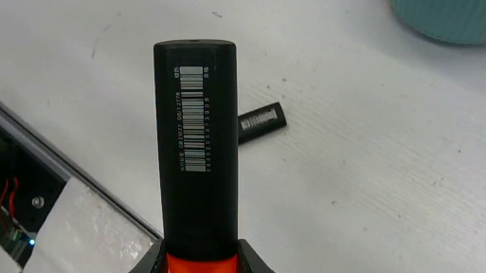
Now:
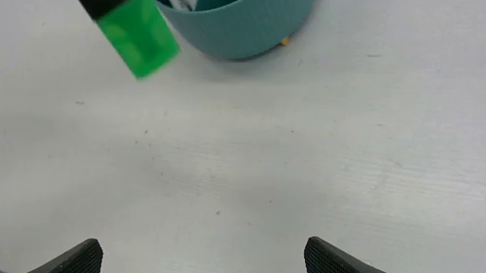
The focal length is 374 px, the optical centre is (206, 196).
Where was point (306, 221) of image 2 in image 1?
[431, 254]
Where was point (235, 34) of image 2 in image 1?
[464, 14]
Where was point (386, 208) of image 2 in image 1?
out of view
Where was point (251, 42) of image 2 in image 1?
[472, 30]
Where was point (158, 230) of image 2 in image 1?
[259, 192]
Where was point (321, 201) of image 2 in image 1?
[459, 241]
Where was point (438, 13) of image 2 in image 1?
out of view
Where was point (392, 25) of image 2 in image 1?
out of view
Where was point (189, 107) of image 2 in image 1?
[346, 73]
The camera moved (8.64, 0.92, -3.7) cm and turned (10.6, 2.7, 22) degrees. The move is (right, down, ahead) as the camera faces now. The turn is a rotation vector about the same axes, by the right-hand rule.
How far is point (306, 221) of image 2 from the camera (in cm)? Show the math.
Match in image 1: (431, 254)
Lens distortion: small
With the camera's turn undone = (431, 254) rotated by (-10.6, -2.7, -22) degrees = (431, 236)
Shift in x = 431 − 306 = 125 px
Pixels from centre = 431 − 206 = 225 px
Depth = (focal length × move right − pixels from centre × move ahead) / shift = (374 × 8.64 − 225 × (-3.7)) / 125 = (3231.36 − (-832.5)) / 125 = 4063.86 / 125 = 32.5 cm
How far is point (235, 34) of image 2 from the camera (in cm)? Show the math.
Match in image 1: (464, 14)
Lens distortion: small
With the camera's turn undone = (464, 14) rotated by (-10.6, -2.7, -22) degrees = (355, 26)
Shift in x = 355 − 235 = 120 px
Pixels from centre = 355 − 206 = 149 px
Depth = (focal length × move right − pixels from centre × move ahead) / shift = (374 × 8.64 − 149 × (-3.7)) / 120 = (3231.36 − (-551.3)) / 120 = 3782.66 / 120 = 31.5 cm
